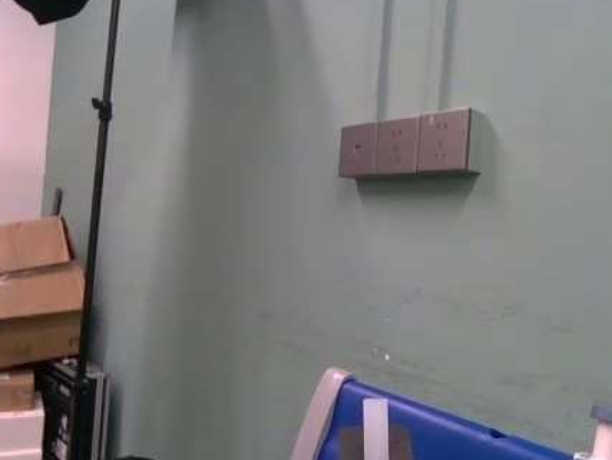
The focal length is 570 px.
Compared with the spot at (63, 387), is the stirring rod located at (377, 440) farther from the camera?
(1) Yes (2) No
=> (2)
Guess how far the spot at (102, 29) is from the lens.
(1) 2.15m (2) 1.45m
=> (1)
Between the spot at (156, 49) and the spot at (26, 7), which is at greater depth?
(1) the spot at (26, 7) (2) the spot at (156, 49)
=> (2)
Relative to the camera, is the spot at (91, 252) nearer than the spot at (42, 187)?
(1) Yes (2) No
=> (1)
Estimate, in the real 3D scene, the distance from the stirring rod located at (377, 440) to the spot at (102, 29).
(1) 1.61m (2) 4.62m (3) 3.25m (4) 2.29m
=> (4)
